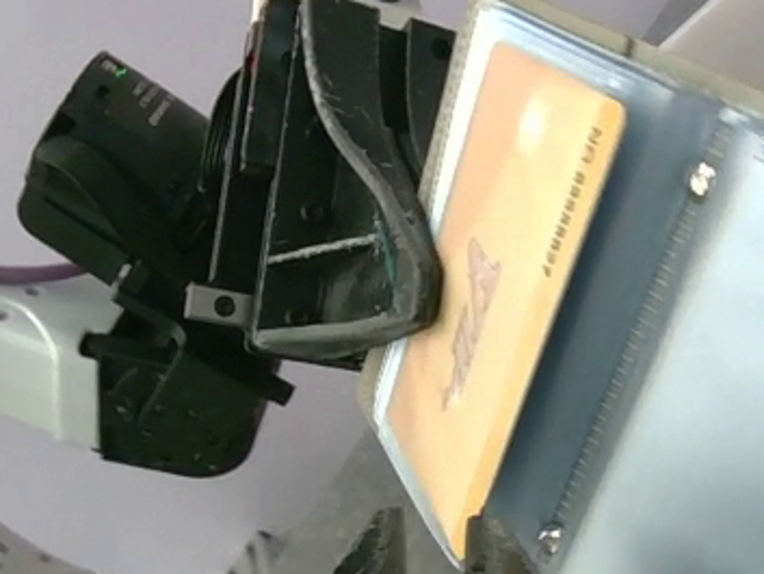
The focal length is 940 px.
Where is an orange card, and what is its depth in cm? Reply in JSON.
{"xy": [542, 139], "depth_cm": 15.6}
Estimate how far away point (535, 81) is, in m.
0.161
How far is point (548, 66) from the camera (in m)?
0.158
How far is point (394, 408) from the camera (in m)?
0.210
